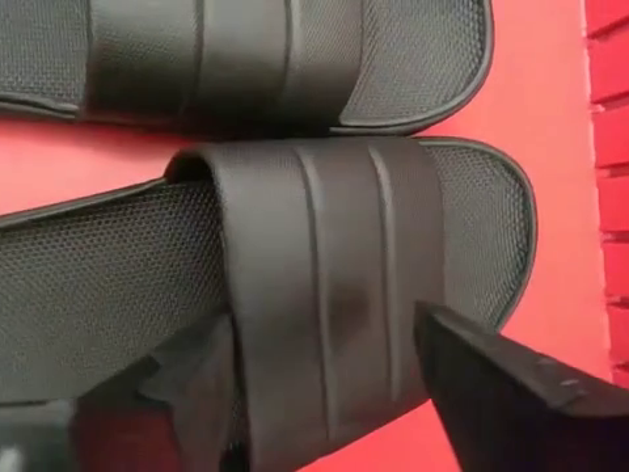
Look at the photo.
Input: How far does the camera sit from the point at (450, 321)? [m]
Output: 0.092 m
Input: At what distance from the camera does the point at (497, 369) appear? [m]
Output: 0.072 m
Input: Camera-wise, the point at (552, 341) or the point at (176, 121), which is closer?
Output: the point at (176, 121)
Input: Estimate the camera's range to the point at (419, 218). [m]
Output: 0.129 m
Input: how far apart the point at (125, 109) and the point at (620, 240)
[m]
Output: 0.223 m
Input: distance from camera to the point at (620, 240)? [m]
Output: 0.210 m
